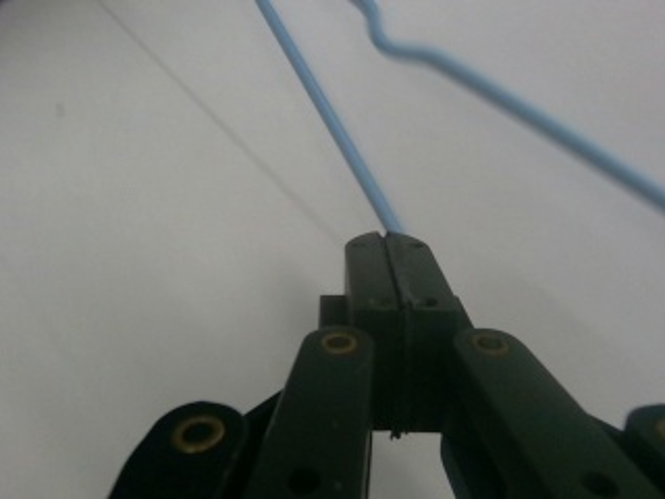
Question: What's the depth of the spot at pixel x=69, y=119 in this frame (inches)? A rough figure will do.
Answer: 7 inches

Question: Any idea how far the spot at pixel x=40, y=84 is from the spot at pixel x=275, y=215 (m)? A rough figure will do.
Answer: 0.12 meters

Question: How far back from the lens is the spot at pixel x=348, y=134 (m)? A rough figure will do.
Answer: 0.17 meters

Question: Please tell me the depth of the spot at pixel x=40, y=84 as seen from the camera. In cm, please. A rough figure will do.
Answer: 19 centimeters

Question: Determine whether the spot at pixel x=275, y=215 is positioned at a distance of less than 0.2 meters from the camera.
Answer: Yes

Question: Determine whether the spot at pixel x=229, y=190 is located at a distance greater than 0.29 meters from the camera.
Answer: No

